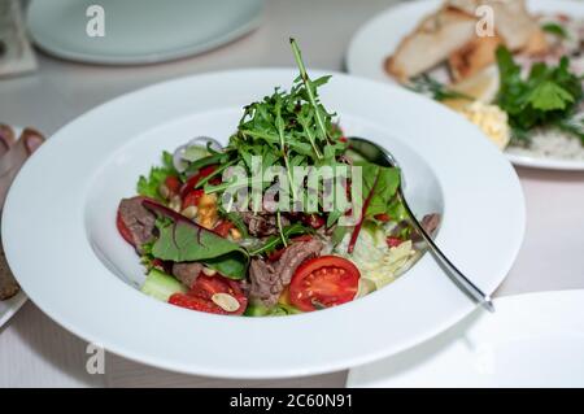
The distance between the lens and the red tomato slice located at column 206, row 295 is 57.2cm.
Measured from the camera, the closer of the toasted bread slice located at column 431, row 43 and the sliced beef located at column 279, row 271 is the sliced beef.
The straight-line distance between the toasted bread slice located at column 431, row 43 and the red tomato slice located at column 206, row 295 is 30.6cm.
